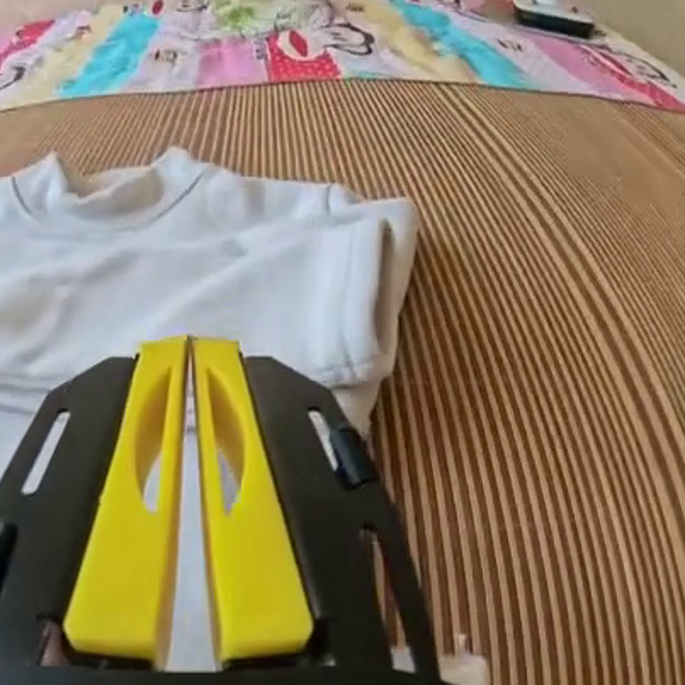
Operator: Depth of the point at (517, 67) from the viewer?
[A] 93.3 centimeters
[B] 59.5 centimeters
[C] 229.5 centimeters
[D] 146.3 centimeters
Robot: A
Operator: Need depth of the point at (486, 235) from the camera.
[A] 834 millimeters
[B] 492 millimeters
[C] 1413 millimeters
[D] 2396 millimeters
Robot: B
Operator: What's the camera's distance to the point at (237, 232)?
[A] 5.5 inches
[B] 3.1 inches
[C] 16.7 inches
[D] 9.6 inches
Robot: C
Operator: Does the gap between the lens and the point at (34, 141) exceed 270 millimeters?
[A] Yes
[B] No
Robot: A
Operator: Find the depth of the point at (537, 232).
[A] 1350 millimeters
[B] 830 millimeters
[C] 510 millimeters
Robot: C
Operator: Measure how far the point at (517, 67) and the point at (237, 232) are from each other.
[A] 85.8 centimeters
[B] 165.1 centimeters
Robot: A
